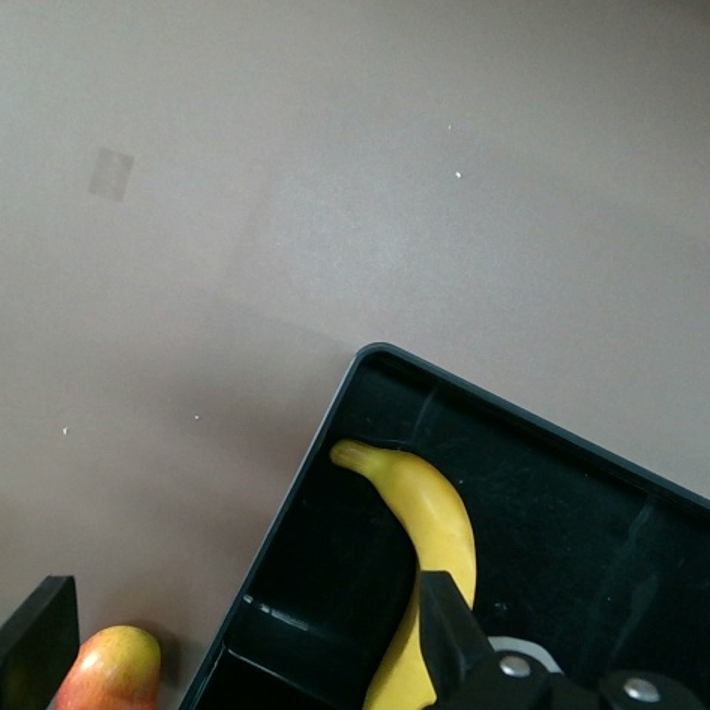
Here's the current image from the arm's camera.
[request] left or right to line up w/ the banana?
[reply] right
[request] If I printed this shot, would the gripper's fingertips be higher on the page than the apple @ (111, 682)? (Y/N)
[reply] Y
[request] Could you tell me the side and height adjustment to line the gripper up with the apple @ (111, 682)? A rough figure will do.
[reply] left: 10 cm, then down: 14 cm
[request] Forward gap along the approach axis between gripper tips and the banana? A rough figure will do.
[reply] around 17 cm
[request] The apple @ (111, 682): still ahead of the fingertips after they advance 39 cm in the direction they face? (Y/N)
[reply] N
